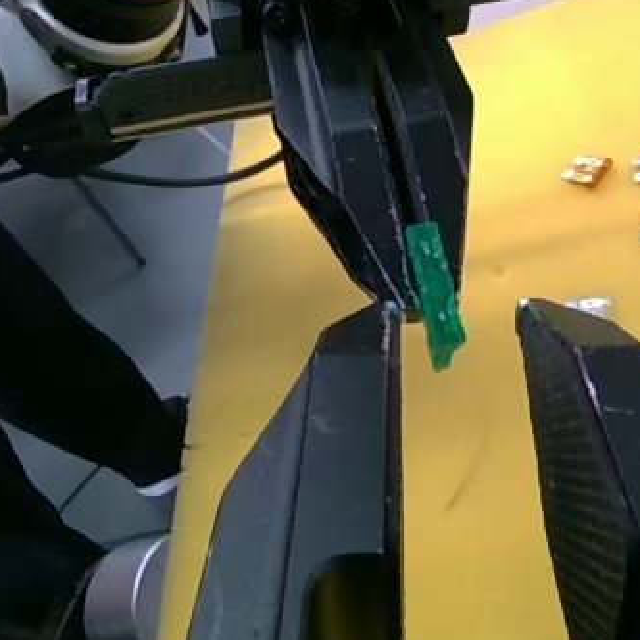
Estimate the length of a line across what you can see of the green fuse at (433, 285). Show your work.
Physical span ≈ 2.0 cm
Edge pixels: (419, 226), (451, 358)
Span in the image = √((451 − 419)² + (358 − 226)²) = 136 px
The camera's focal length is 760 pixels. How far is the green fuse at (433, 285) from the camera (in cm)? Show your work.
Depth = focal length × physical span / span in the image = 760 × 2.0 / 136 = 11.2 cm
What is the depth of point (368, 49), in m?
0.143
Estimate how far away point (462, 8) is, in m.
0.165
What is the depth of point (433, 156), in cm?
12.2
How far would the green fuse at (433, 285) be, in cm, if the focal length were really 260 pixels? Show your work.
Depth = focal length × physical span / span in the image = 260 × 2.0 / 136 = 3.8 cm
